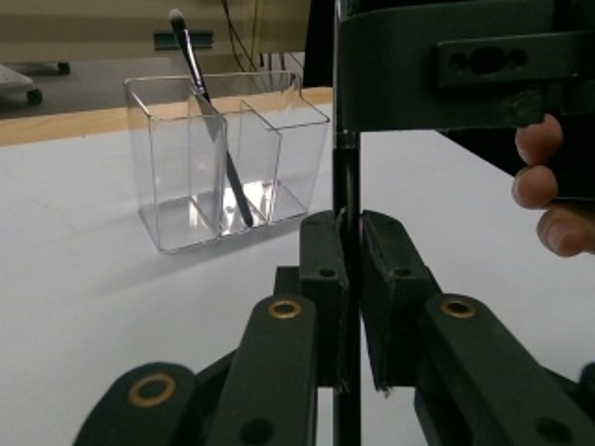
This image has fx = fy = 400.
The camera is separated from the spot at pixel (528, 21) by 2.5 in.
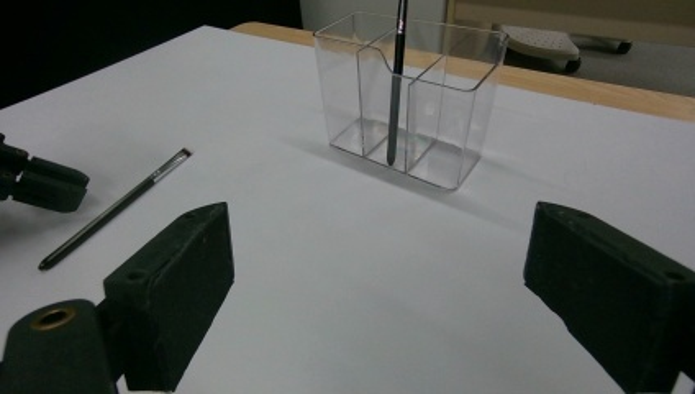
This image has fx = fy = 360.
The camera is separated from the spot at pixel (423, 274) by 8.9 in.
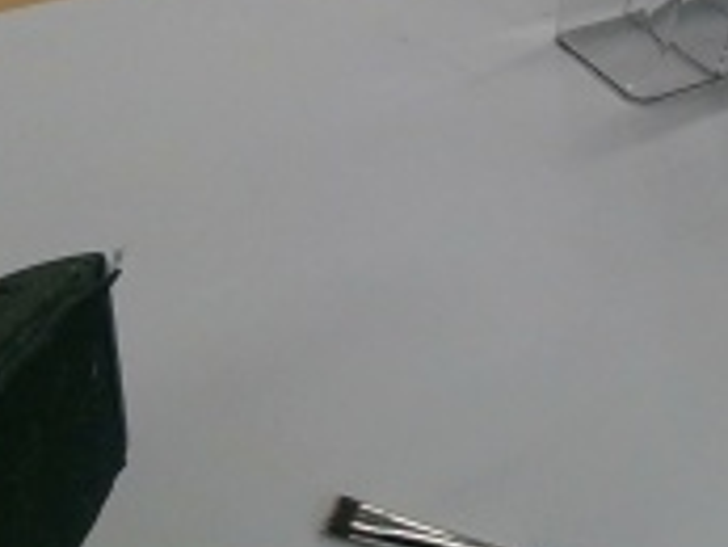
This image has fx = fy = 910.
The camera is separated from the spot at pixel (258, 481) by 9.1 in.
